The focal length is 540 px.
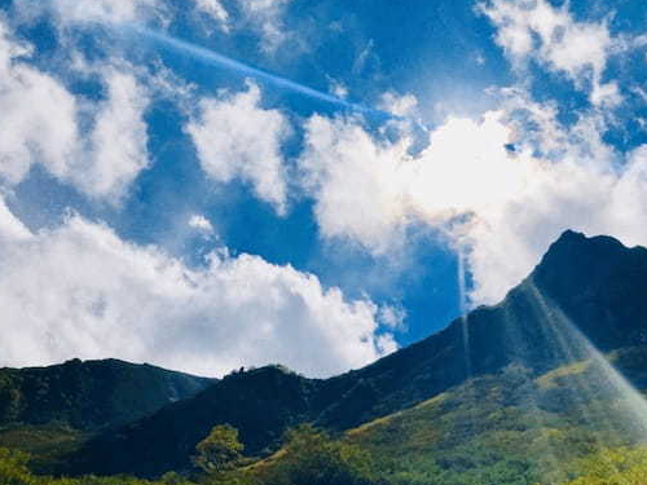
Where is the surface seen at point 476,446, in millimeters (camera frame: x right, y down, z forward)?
(21356, 28576, 73413)

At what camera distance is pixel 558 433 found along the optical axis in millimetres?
69102

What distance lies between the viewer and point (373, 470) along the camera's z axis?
56.8m

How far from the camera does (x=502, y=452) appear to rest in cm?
6515

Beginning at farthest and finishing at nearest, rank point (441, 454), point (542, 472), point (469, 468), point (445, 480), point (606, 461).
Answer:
1. point (441, 454)
2. point (469, 468)
3. point (445, 480)
4. point (542, 472)
5. point (606, 461)

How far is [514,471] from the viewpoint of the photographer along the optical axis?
1888 inches

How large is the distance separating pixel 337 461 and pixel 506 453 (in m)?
22.6

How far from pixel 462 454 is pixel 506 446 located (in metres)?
7.47

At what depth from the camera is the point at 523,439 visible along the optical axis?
7342 centimetres

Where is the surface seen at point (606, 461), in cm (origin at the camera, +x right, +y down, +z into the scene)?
(976, 758, 1810)

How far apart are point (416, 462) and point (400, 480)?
1608 centimetres

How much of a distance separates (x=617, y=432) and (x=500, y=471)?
92.1ft

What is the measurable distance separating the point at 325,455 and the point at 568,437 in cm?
3101

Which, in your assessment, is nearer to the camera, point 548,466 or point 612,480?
point 612,480

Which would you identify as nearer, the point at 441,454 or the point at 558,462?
the point at 558,462

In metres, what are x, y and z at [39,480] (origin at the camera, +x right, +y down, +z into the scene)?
(-13.53, 11.40, 25.58)

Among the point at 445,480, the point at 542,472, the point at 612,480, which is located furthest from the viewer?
the point at 445,480

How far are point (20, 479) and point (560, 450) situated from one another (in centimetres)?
5116

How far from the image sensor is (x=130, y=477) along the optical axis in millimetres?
32668

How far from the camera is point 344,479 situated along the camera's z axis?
53.1 metres

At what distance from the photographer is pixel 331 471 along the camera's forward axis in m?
55.0

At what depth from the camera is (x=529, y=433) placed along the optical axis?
75692 millimetres

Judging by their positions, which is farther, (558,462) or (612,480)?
(558,462)
